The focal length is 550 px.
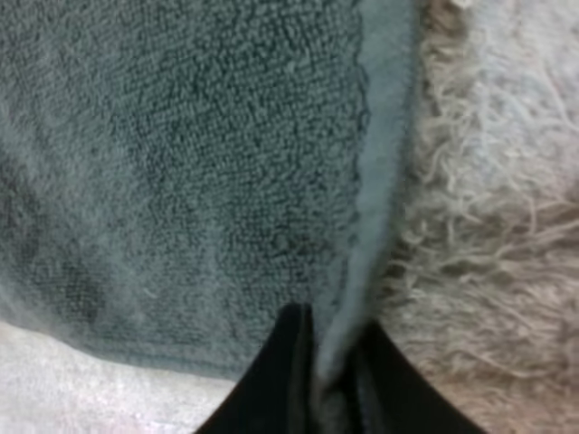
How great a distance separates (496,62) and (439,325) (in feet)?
0.195

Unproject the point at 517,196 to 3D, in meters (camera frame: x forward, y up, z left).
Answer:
(0.109, 0.006, -0.043)

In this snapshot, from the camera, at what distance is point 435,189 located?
0.114 metres

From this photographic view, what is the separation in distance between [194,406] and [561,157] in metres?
0.143

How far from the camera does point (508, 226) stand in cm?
11.2

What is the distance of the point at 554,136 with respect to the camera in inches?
4.00

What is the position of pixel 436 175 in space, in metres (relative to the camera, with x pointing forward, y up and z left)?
(0.113, 0.010, -0.029)

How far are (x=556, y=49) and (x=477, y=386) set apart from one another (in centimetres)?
7.5

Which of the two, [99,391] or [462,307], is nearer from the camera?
[462,307]

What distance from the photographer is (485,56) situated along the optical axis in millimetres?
103

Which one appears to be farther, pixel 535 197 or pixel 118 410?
pixel 118 410

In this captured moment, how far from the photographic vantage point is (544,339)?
0.115m

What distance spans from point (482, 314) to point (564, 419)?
0.089 feet

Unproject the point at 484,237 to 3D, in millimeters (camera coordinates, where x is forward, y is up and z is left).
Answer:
(115, -2, -39)

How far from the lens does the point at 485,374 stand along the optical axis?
0.125 metres

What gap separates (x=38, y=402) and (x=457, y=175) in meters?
0.253

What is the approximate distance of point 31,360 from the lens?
270 mm

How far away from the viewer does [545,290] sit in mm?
112

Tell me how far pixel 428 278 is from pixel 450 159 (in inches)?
1.12

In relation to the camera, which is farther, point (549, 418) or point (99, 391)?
point (99, 391)

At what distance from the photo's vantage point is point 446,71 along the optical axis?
106 millimetres
